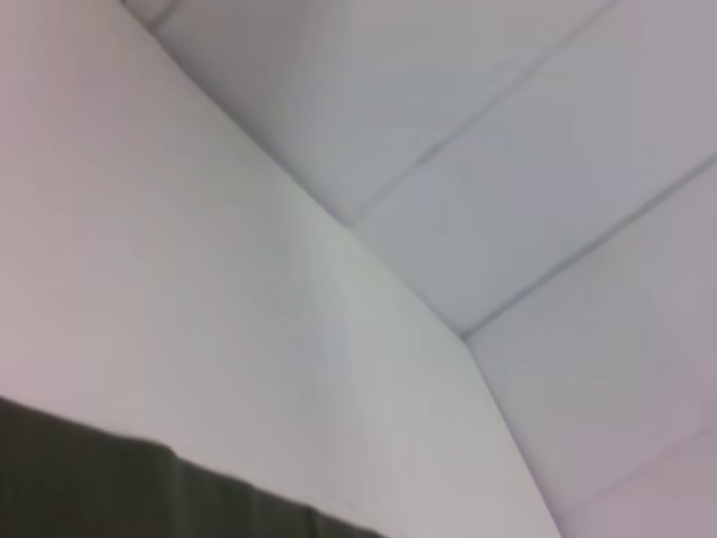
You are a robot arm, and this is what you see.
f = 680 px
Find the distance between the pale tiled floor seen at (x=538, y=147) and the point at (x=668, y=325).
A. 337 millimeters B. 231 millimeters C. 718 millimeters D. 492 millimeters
A
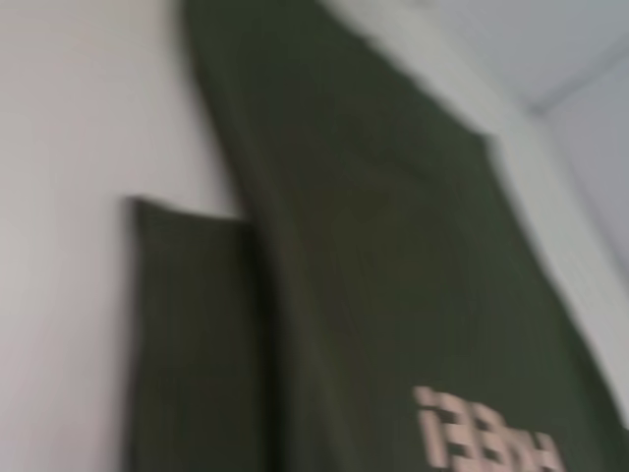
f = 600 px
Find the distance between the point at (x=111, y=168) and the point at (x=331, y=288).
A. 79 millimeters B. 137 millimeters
B
